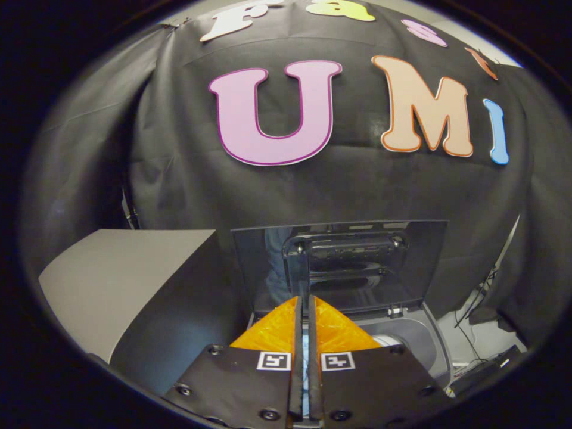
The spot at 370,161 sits 15.4 inches from the camera.
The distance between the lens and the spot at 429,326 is 9.5 inches.
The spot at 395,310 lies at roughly 12.1 inches from the camera.
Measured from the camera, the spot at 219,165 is 18.3 inches away.
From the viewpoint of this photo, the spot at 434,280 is 20.2 inches away.
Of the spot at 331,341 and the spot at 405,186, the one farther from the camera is the spot at 405,186.
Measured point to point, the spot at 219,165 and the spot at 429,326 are 24.9 inches apart.
